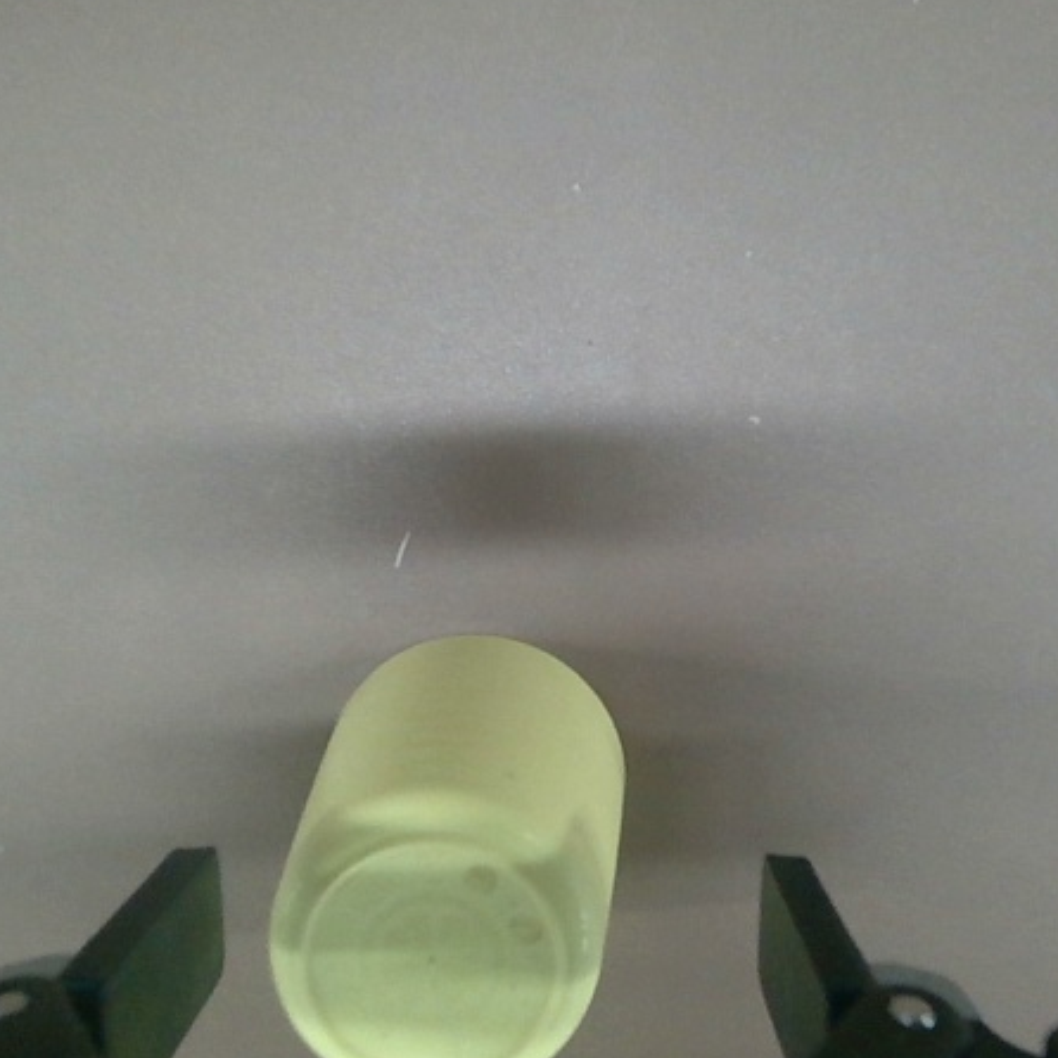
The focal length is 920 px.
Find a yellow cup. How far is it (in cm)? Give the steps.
Location: (456, 895)
Edges: (298, 830), (611, 909)
Size in pixels = sqrt((611 - 298)^2 + (909 - 830)^2) = 323 px
True size: about 5.6 cm
Distance from the camera = focal length * true size / size in pixels = 920 * 5.6 / 323 = 16.0 cm
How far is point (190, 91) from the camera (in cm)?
21.5
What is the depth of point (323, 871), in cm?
14.9
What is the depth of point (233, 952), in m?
0.24
